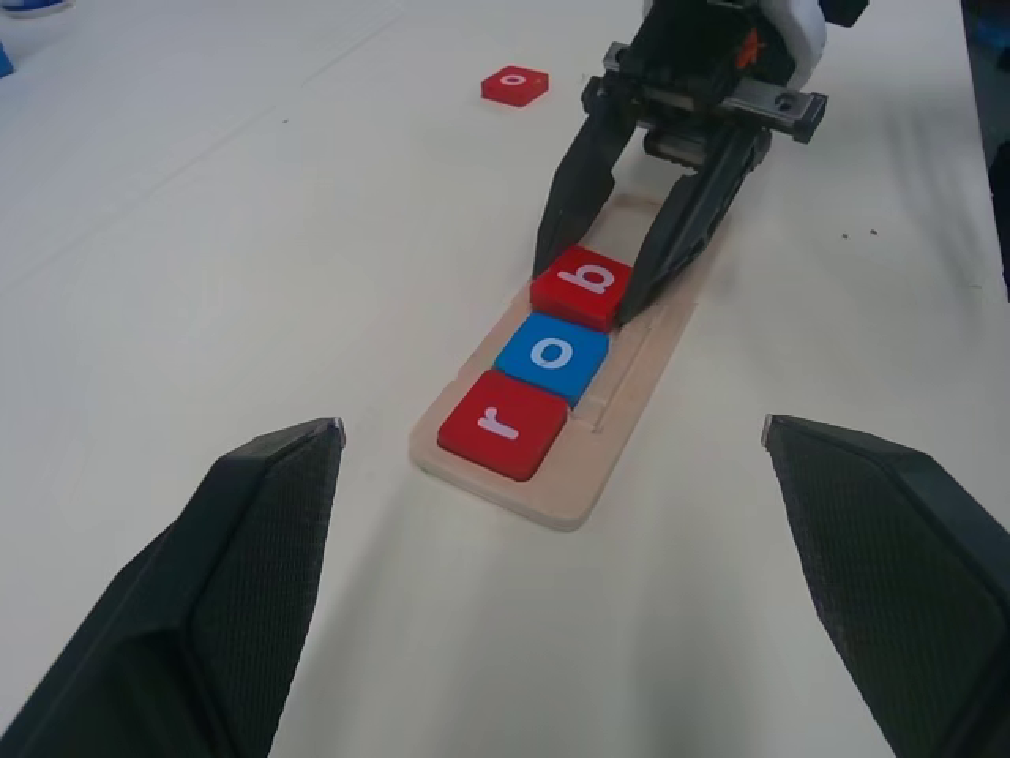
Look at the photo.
**How far should the jaws open to grab the blue letter block seen at [553, 354]? Use inches.**
1.3 inches

